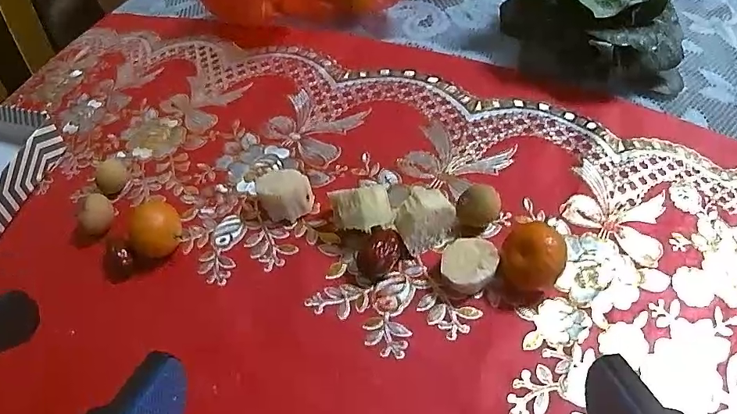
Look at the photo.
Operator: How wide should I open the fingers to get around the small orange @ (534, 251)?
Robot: 1.3 inches
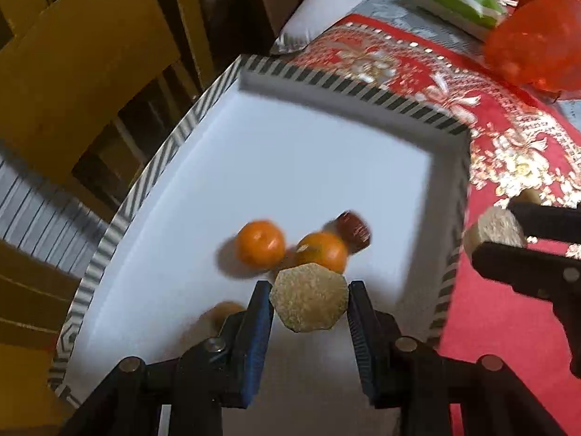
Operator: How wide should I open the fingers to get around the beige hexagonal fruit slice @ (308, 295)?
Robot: 1.2 inches
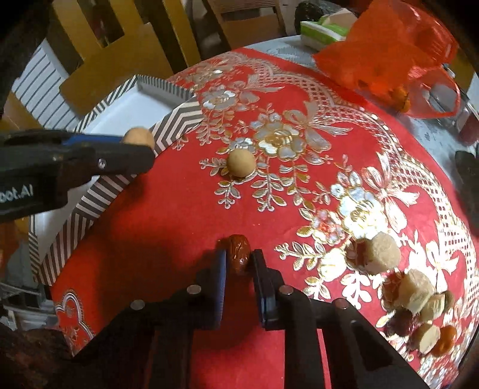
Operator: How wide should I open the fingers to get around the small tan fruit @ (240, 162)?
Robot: 0.9 inches
